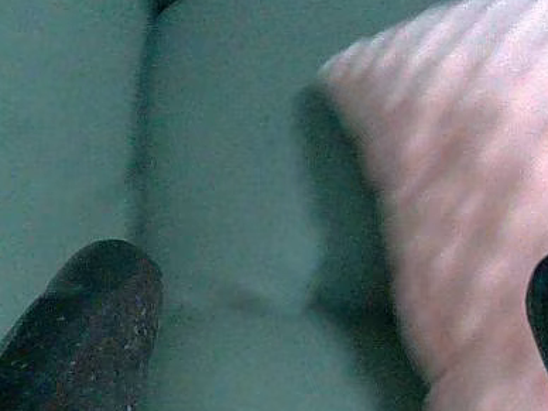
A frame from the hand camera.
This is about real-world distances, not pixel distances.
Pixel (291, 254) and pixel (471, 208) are 0.10 metres apart.
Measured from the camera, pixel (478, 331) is 0.20 metres away.
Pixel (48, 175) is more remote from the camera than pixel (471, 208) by 0.05 metres.
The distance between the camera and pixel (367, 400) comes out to 0.23 metres.
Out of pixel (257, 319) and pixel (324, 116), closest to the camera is pixel (257, 319).
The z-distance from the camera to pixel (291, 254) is 0.28 metres.
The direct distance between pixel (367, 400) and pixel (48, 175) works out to 0.17 metres.
